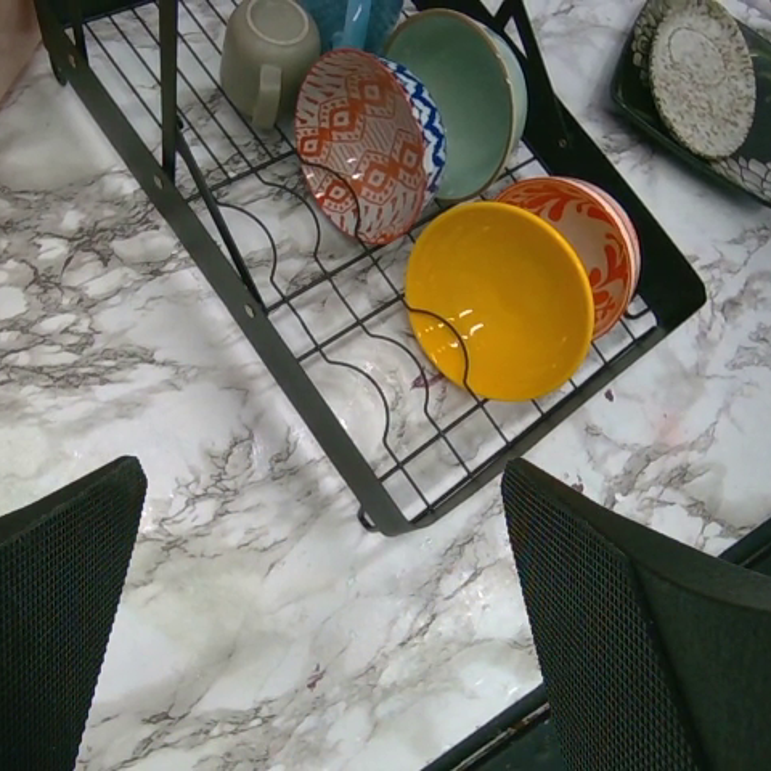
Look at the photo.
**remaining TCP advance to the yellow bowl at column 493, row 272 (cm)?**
22.3 cm more.

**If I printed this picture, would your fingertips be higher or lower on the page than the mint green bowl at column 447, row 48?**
In the picture, the fingertips appear lower than the mint green bowl at column 447, row 48.

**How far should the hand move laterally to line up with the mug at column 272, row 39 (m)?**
Roughly 0.042 m to the left.

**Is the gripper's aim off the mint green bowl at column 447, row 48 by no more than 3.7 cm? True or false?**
false

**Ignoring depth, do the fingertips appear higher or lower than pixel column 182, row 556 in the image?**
In the image, the fingertips appear higher than pixel column 182, row 556.

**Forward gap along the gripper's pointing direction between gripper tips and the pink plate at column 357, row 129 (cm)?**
About 32.9 cm.

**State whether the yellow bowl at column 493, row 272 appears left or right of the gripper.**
Looks like right.

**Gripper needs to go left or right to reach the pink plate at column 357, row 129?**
Right.

